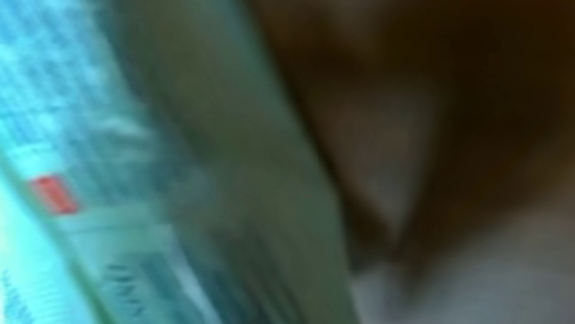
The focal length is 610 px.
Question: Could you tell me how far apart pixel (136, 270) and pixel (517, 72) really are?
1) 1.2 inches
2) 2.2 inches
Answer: 2

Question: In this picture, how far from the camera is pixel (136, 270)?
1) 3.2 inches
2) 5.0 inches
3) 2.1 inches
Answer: 1

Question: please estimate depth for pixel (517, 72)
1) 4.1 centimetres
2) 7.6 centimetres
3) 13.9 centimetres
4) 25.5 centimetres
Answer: 2

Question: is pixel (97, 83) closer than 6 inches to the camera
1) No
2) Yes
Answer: 2

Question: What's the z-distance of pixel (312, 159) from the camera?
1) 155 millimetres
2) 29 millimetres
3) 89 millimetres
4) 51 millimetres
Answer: 3

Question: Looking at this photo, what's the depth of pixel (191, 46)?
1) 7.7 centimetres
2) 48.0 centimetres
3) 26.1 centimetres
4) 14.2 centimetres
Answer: 1

